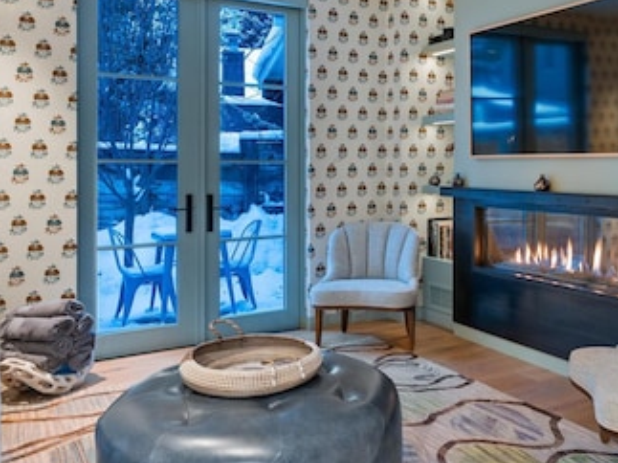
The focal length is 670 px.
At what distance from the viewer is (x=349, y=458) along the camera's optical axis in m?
2.12

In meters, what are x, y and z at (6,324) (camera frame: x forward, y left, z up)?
(4.04, 1.62, -0.51)

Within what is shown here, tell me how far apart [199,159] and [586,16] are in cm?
273

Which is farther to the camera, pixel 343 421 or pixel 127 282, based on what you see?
pixel 127 282

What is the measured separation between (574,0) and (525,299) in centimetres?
184

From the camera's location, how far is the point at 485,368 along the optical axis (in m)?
4.05

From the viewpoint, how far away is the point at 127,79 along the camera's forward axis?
15.5ft

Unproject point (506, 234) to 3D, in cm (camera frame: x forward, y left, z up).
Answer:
(450, -136, -2)

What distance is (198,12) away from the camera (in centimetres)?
487

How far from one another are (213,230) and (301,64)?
4.70 ft

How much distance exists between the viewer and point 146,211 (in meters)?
4.80

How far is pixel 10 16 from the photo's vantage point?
4345 mm

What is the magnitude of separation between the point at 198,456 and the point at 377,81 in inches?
155

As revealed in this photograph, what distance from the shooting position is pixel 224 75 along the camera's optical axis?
4.98 metres

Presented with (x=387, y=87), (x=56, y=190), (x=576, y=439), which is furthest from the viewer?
(x=387, y=87)

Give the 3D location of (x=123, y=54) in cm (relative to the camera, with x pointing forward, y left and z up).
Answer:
(471, 119, 116)

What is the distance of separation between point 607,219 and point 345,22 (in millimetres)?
2663

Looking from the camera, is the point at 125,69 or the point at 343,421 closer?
the point at 343,421

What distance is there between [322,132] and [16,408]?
2716 millimetres

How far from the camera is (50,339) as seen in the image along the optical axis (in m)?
3.91

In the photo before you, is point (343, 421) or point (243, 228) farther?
point (243, 228)

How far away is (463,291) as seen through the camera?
4.78m

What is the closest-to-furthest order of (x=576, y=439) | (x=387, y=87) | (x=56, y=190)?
(x=576, y=439)
(x=56, y=190)
(x=387, y=87)
